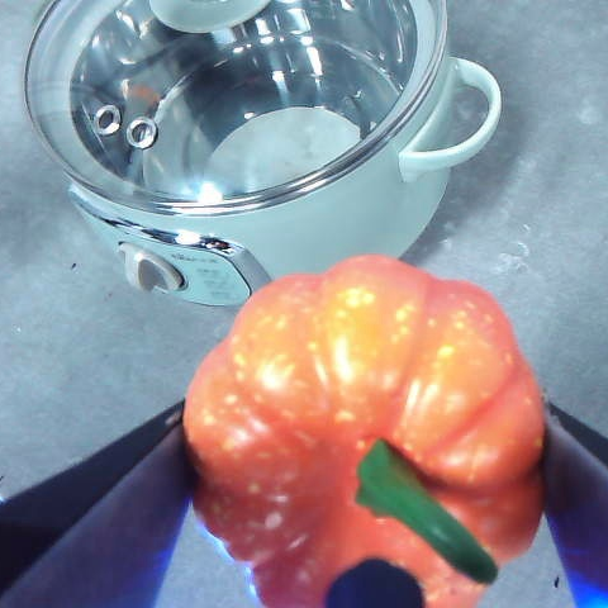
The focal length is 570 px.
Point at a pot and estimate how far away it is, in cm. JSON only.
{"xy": [256, 151], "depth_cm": 45.1}
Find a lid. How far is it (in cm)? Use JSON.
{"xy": [242, 117], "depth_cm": 46.2}
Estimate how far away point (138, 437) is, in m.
0.095
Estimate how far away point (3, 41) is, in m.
0.561
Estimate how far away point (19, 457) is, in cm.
37.6
